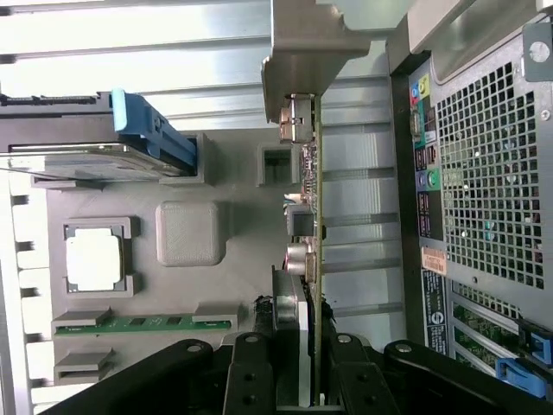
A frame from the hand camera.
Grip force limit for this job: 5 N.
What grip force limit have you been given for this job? My grip force limit for this job is 5 N.
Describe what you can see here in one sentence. My black gripper is holding an upright circuit board with a bent metal bracket over a grey tray of computer parts, with an open metal computer chassis on the right and ridged metal underneath.
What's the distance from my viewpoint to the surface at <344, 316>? Its depth is about 0.298 m.
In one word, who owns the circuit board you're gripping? Unknown
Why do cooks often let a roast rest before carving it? Resting helps the meat hold on to its juices when it's cut.
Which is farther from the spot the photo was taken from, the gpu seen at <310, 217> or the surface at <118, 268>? I'd go with the surface at <118, 268>.
